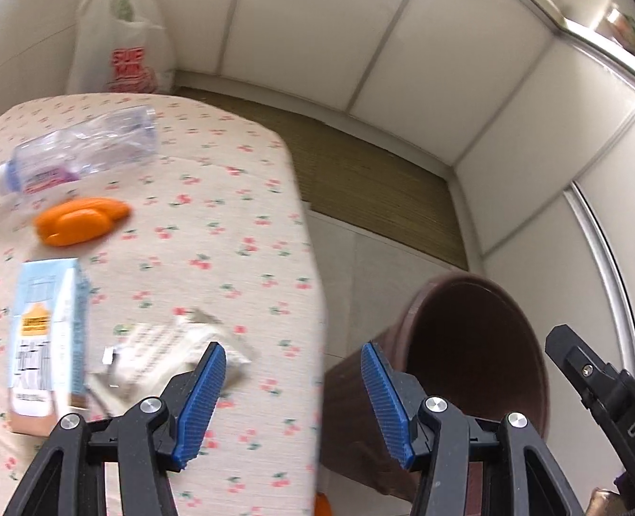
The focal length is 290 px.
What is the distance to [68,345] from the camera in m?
0.119

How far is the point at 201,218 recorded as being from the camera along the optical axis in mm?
233

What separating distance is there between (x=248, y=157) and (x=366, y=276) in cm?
38.7

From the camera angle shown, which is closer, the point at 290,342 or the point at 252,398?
the point at 252,398

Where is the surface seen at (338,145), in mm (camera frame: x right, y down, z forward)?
(65, -337, 828)

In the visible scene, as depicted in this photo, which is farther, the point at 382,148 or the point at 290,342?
the point at 382,148

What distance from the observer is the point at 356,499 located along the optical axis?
35.8cm

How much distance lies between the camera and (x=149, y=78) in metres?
0.560

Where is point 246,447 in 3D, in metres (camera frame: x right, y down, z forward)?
(-0.044, 0.122, 0.156)

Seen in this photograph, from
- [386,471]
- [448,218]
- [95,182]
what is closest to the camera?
[386,471]

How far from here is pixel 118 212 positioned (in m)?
0.195

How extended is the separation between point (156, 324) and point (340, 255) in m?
0.462

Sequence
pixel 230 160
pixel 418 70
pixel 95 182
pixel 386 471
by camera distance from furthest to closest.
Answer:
pixel 418 70 → pixel 230 160 → pixel 95 182 → pixel 386 471

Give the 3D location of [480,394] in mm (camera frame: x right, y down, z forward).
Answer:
(234, 185, 332)

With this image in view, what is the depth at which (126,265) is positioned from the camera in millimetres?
187

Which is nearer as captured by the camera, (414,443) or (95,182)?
(414,443)

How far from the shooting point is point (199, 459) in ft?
0.461

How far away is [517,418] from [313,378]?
6.26 inches

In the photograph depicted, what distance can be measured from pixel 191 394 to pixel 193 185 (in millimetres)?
217

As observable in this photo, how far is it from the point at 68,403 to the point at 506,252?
2.483ft

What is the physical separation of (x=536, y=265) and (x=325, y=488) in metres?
0.576

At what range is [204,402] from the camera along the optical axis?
0.268ft

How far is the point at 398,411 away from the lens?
75mm
